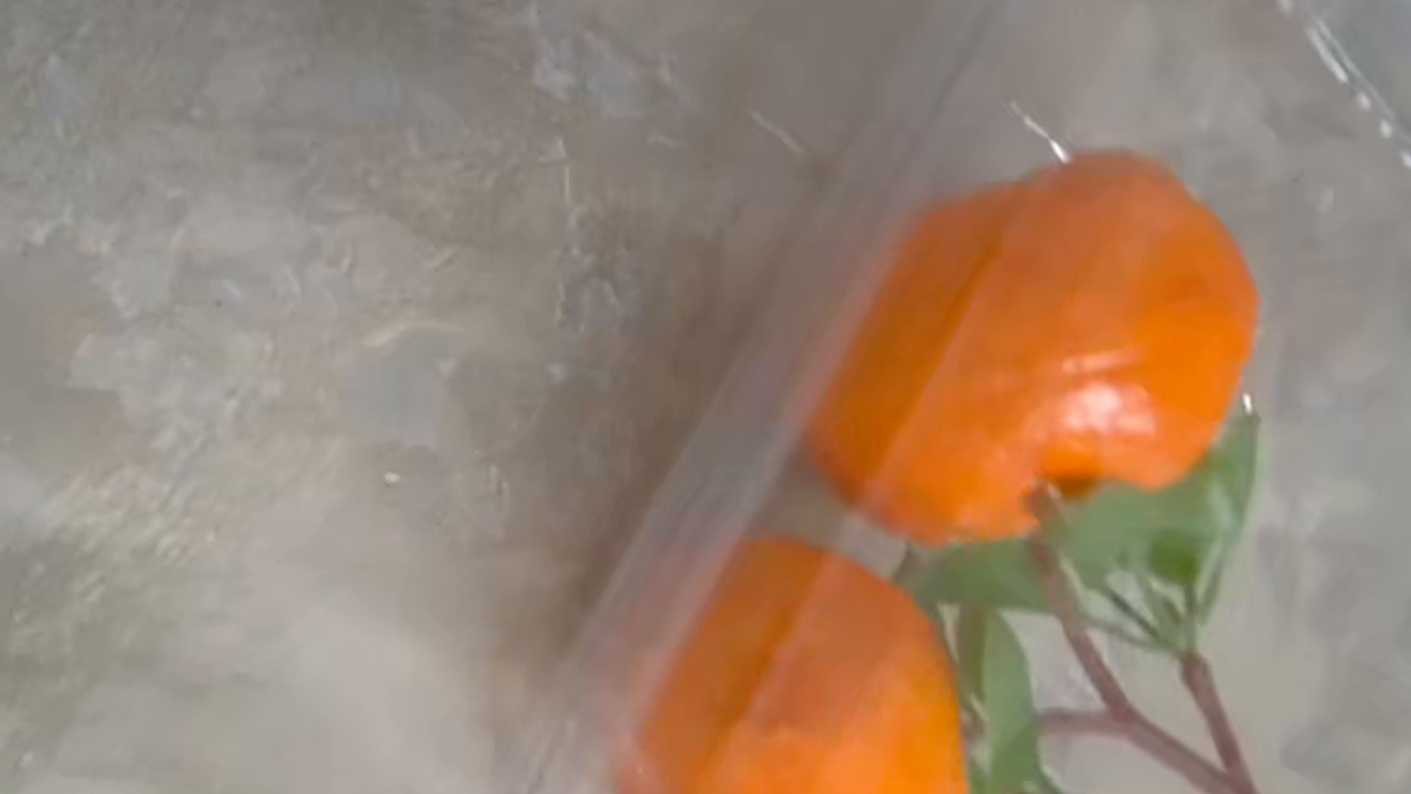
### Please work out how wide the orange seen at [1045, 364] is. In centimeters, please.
about 3.9 cm

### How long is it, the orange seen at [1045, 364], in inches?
about 2.4 in

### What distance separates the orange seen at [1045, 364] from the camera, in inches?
about 6.3 in

